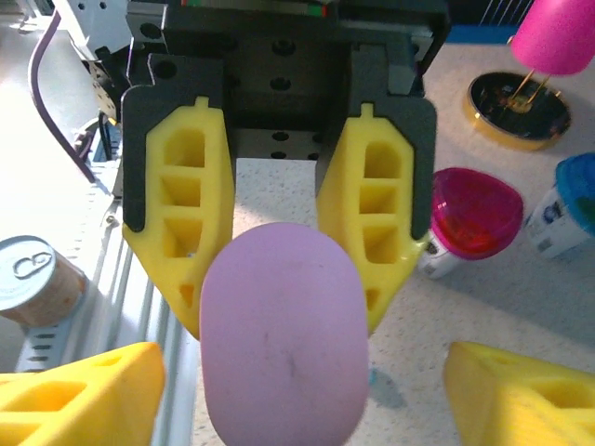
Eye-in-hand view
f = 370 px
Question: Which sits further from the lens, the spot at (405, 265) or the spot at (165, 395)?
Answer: The spot at (165, 395)

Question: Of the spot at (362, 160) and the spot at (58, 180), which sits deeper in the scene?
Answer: The spot at (58, 180)

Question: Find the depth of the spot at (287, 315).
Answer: 0.082 m

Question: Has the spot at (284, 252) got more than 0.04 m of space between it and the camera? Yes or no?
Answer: Yes

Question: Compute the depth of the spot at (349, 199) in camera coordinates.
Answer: 0.100 m

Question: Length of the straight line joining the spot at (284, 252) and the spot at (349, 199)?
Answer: 0.026 m

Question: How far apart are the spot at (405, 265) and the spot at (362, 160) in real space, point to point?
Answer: 0.031 m

